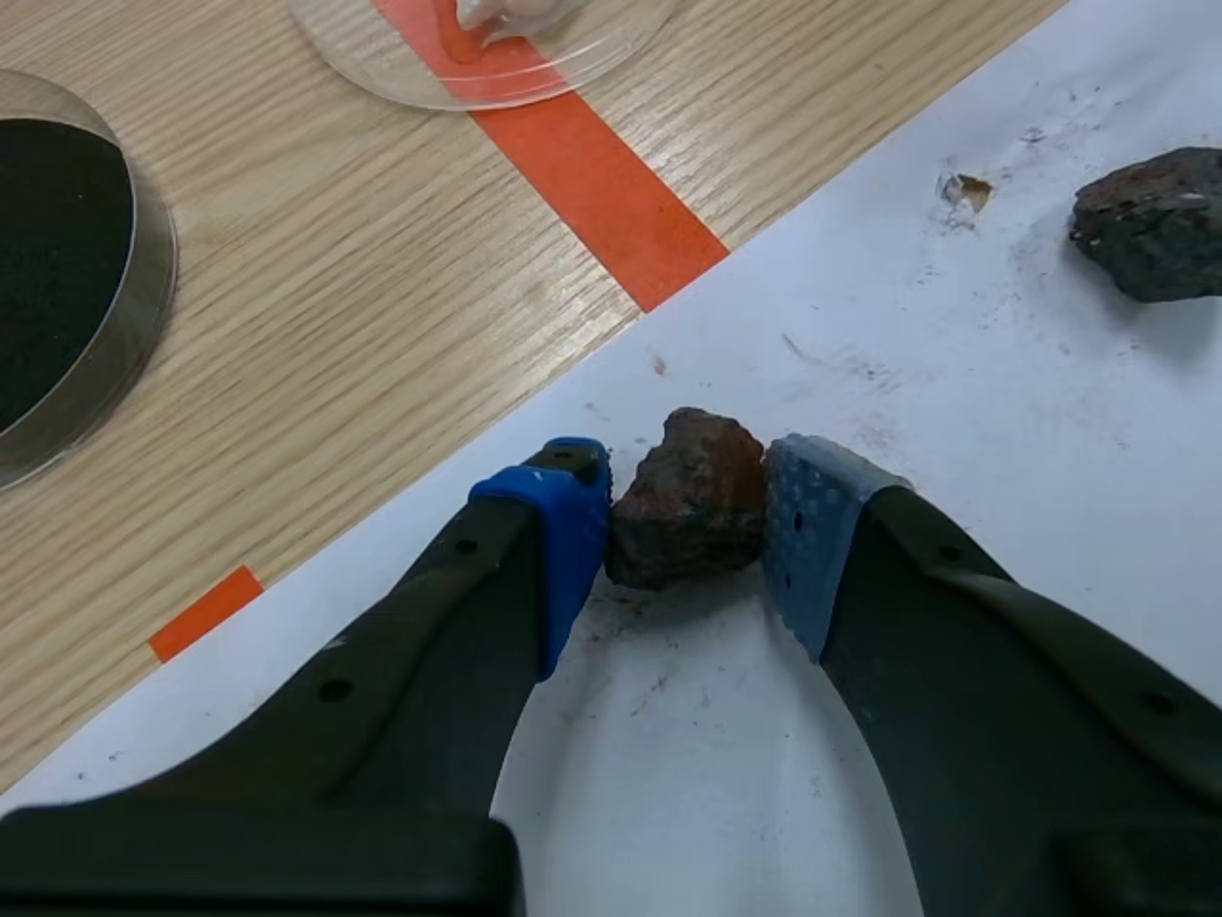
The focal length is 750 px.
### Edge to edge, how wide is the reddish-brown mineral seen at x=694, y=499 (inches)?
about 1.0 in

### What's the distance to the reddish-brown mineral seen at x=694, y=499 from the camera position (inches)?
about 4.8 in

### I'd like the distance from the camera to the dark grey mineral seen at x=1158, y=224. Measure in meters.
about 0.119 m

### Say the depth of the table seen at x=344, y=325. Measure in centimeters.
about 13.8 cm

